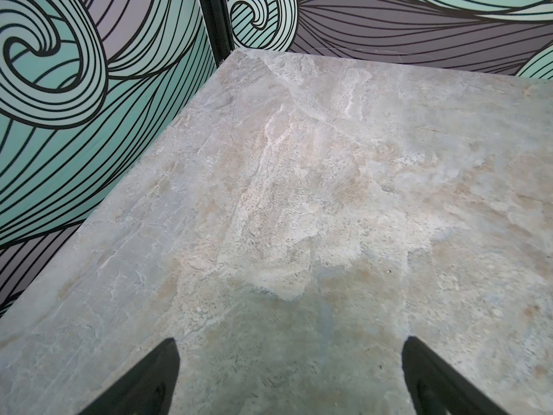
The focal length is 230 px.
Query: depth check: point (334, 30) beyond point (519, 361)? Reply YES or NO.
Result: YES
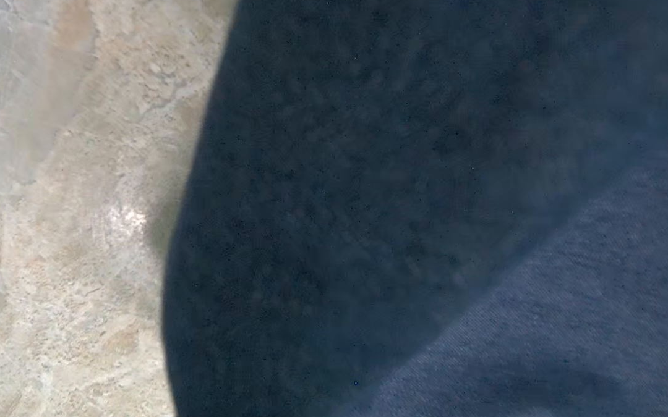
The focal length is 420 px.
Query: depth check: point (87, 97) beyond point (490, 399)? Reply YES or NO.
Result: NO
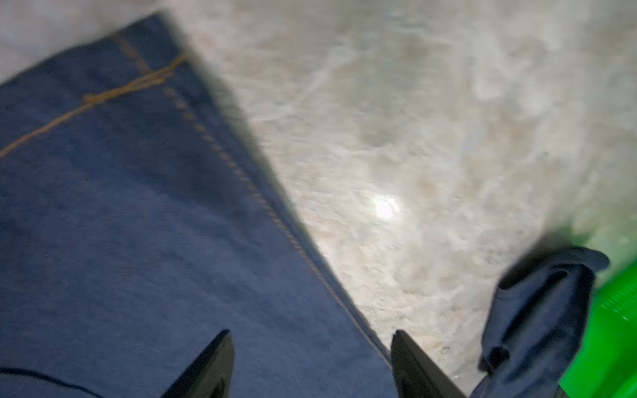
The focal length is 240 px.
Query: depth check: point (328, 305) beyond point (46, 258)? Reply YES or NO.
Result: YES
